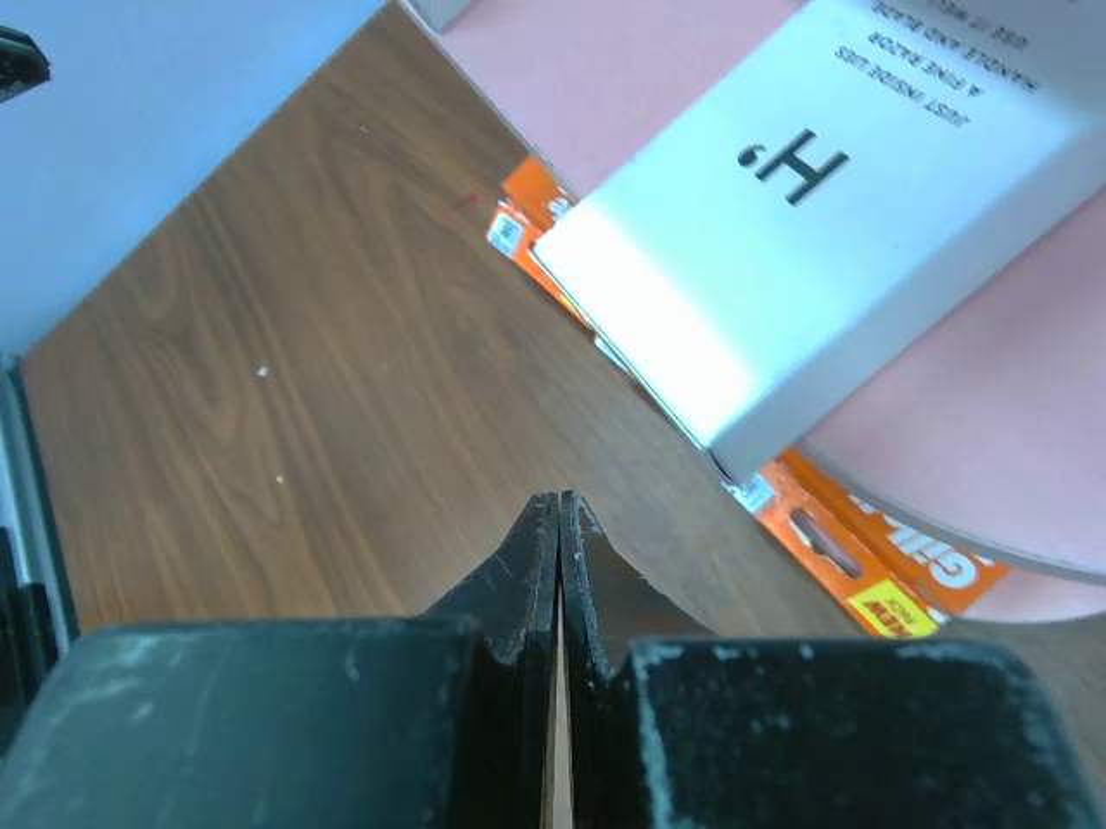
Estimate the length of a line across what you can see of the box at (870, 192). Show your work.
True size ~ 5.9 cm
Endpoints: (755, 54), (959, 300)
Apparent size = sqrt((959 - 755)**2 + (300 - 54)**2) = 320 px
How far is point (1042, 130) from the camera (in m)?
0.104
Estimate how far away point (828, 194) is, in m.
0.114
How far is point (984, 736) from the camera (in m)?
0.030
